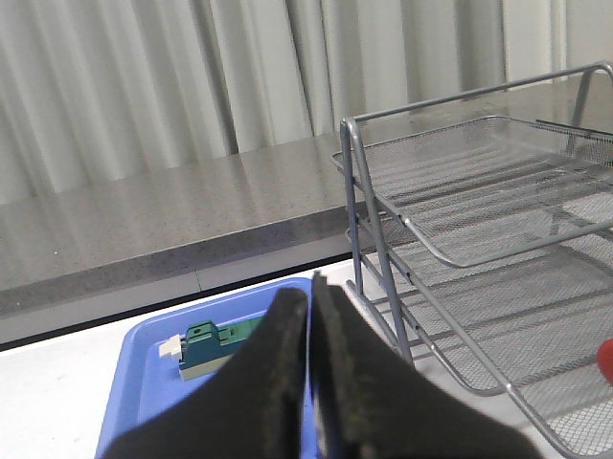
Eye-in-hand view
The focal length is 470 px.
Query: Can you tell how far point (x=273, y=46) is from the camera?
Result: Maybe 120.9 centimetres.
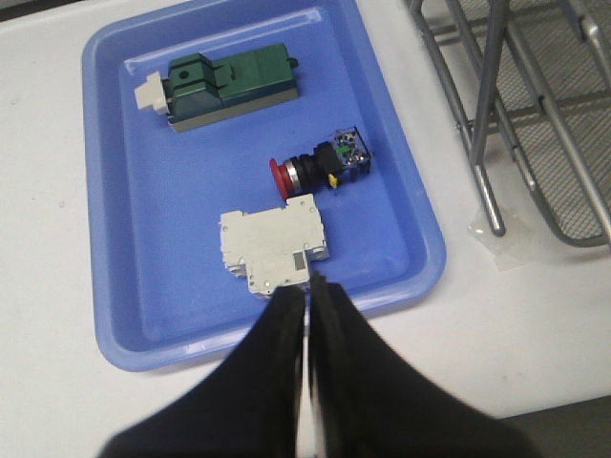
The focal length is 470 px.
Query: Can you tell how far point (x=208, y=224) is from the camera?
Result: Maybe 39.4 centimetres.
